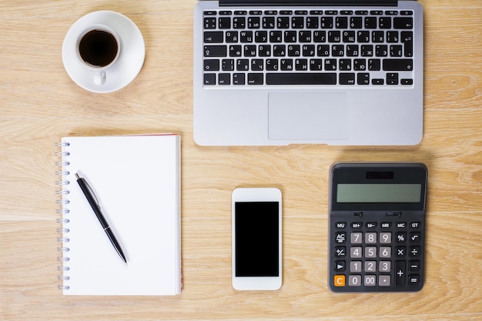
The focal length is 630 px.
Width-wise, the white saucer comes in at 106 mm.
Measured end to end, the white smartphone is approximately 132 mm.
The estimated length of the black pen is 130 mm.
Measured along its longest side, the laptop keyboard is about 265 mm.
The camera sees the spiral notebook at a depth of 814 mm.
The real-world width of the white smartphone is close to 63 mm.
